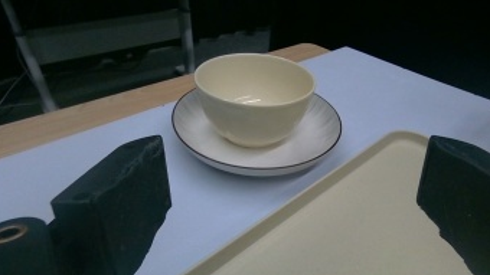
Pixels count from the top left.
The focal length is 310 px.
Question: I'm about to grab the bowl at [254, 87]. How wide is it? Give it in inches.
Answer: 4 inches

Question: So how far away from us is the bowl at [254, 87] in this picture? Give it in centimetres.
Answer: 37 centimetres

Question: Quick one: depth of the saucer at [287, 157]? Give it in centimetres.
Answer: 32 centimetres

